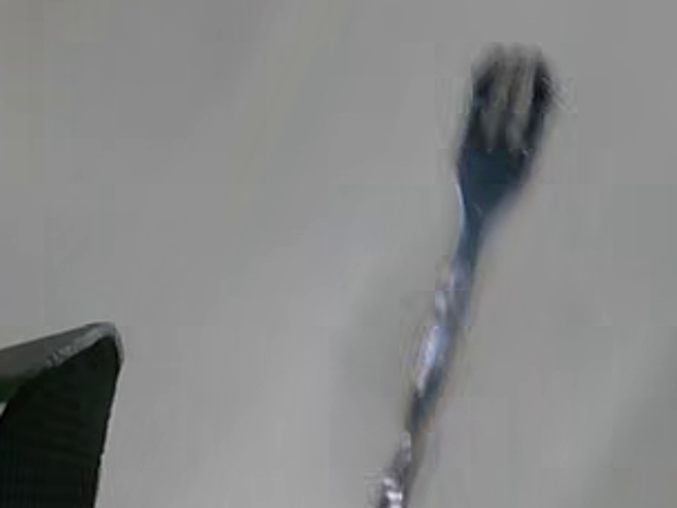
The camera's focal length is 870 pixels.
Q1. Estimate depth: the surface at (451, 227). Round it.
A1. approximately 6 in

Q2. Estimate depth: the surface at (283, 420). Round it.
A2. approximately 7 in

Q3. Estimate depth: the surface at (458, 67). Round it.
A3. approximately 6 in

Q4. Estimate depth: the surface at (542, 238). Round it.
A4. approximately 6 in

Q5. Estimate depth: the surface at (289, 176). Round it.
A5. approximately 7 in

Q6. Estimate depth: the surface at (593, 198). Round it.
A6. approximately 6 in

